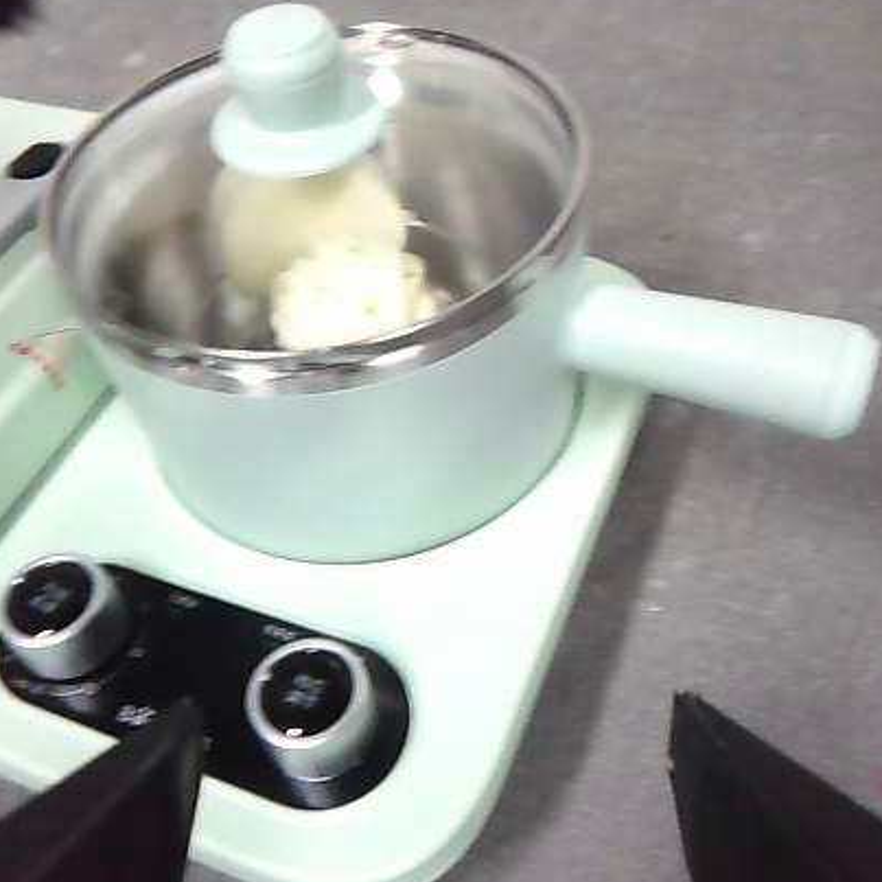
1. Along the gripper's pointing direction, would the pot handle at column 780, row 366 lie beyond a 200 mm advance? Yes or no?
No
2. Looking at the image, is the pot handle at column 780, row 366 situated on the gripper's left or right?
right
